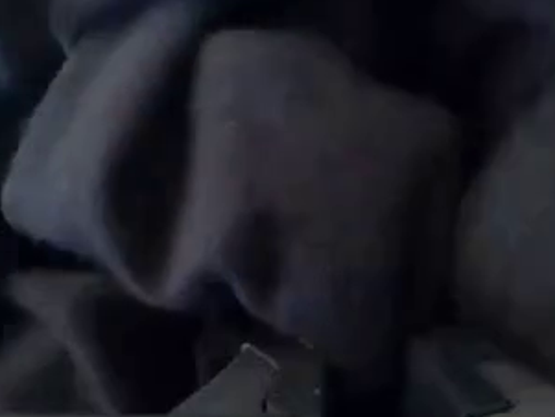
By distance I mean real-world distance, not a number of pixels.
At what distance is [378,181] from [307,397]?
0.116ft

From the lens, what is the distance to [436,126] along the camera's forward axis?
88 mm

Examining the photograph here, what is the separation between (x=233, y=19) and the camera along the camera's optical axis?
0.305ft

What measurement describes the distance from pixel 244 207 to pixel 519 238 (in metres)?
0.040

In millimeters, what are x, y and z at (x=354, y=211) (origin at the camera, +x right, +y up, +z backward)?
(11, 0, -85)

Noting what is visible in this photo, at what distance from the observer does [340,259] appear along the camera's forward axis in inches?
3.33

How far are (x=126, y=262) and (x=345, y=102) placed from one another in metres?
0.042

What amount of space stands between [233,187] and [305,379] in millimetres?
31

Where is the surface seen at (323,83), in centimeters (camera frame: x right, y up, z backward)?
(0.7, 1.8, -8.7)

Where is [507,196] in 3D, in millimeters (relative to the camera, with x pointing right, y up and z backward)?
(34, 2, -88)

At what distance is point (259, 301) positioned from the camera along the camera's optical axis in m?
0.085

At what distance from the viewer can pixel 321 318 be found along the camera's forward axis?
8.0 centimetres

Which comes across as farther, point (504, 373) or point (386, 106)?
point (386, 106)

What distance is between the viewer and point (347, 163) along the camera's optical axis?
8.5 centimetres

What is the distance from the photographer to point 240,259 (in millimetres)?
85

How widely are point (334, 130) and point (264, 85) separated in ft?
0.039

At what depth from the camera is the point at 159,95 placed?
3.62 inches

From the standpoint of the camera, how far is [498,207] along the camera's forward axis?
0.088 metres

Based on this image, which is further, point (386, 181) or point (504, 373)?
point (386, 181)
